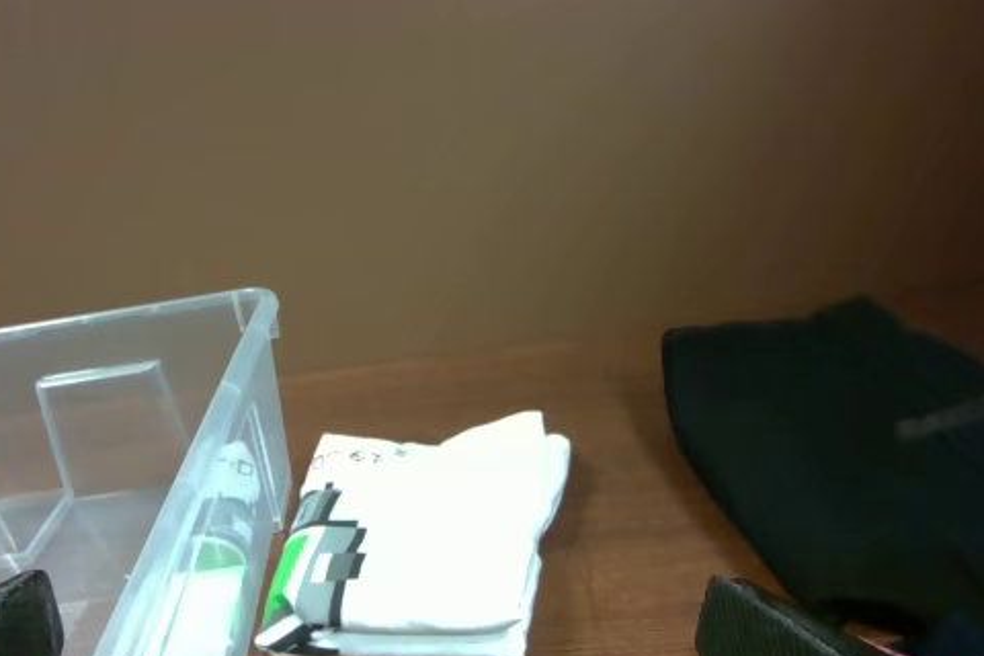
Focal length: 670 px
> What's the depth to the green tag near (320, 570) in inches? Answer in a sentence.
In this image, the depth of the green tag near (320, 570) is roughly 13.1 inches.
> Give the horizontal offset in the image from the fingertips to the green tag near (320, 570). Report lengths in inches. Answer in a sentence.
Measured left/right from the fingertips, the green tag near (320, 570) sits 1.5 inches to the left.
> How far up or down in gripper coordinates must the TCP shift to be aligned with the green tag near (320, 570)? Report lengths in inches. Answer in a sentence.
In the tool frame, the vertical correction needed to align with the green tag near (320, 570) is 6.4 inches down.
